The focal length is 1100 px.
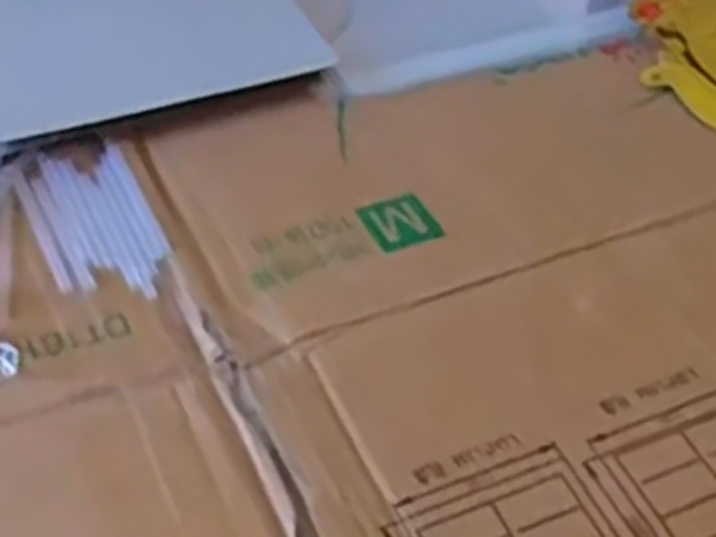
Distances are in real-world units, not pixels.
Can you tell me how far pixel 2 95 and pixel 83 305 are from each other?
0.155m

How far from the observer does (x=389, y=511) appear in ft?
1.396

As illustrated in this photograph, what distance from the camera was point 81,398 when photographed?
444mm

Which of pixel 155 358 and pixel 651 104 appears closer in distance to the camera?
pixel 155 358

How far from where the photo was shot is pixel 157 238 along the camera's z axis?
1.688 ft

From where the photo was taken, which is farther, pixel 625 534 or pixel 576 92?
pixel 576 92

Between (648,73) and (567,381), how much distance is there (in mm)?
237

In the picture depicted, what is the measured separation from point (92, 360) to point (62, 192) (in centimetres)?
11.0

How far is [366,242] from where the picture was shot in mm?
524

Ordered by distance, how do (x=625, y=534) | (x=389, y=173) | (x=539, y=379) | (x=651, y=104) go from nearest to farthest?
1. (x=625, y=534)
2. (x=539, y=379)
3. (x=389, y=173)
4. (x=651, y=104)

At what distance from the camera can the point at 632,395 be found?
47.6 cm

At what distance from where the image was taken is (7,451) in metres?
0.420

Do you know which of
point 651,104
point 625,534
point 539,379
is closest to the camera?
point 625,534

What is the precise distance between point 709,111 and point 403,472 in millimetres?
298

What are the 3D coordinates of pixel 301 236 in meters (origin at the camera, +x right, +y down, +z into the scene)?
(-0.027, -0.015, 0.522)

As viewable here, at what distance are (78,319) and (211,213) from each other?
0.296ft

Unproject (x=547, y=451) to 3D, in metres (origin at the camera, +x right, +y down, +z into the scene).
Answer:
(0.076, 0.073, 0.450)

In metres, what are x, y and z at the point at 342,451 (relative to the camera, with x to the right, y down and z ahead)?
(-0.007, 0.073, 0.441)

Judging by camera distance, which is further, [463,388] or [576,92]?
[576,92]

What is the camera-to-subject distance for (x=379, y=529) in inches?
16.56

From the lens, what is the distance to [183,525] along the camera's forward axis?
1.346ft

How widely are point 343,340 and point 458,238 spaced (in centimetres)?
9.3

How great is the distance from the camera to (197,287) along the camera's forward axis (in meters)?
0.495
